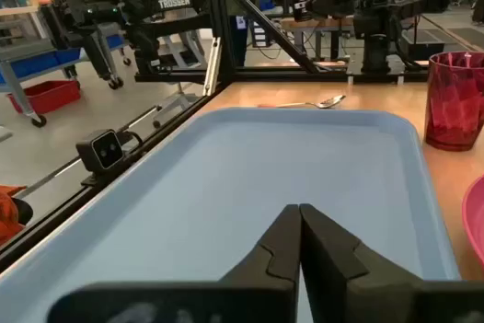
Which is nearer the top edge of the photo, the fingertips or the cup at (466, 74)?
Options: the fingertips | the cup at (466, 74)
the cup at (466, 74)
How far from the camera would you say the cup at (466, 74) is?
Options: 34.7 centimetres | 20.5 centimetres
34.7 centimetres
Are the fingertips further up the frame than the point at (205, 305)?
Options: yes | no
yes
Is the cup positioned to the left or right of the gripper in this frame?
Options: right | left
right
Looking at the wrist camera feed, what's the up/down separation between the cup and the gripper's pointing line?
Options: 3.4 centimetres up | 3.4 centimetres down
3.4 centimetres up
